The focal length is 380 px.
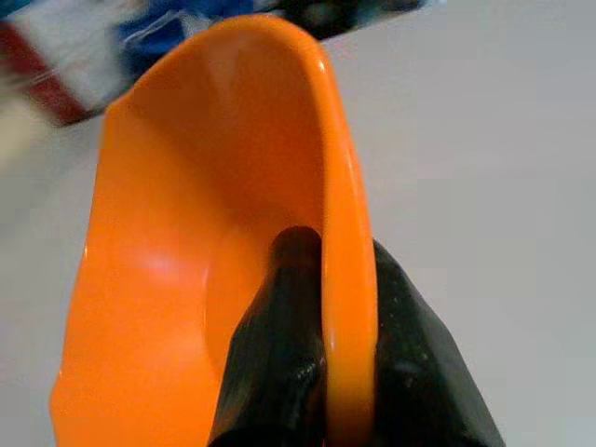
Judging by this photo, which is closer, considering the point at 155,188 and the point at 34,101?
the point at 155,188

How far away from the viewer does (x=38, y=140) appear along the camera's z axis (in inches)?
30.88

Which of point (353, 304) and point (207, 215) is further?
point (207, 215)

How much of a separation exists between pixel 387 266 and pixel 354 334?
0.61 inches

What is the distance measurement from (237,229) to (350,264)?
97 millimetres

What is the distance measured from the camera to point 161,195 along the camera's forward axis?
0.159 meters

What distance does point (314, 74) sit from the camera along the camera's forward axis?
0.068 meters

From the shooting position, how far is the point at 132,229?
6.43 inches

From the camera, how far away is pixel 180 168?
15.1 centimetres

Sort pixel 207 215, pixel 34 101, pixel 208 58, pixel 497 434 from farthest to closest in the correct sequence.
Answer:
pixel 34 101, pixel 207 215, pixel 208 58, pixel 497 434

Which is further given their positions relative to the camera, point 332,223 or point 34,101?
point 34,101

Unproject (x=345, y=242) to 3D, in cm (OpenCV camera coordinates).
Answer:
(0.8, 0.4, 6.0)

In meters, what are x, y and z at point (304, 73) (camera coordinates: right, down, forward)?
(0.001, -0.027, 0.069)

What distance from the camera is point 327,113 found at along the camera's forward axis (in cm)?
6.5

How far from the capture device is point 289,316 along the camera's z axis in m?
0.061

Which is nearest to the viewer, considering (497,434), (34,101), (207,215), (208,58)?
(497,434)

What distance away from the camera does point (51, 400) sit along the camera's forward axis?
159mm

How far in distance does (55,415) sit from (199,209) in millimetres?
105

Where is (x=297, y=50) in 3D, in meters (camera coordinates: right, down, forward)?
(0.000, -0.031, 0.071)

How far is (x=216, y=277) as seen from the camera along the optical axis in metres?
0.159
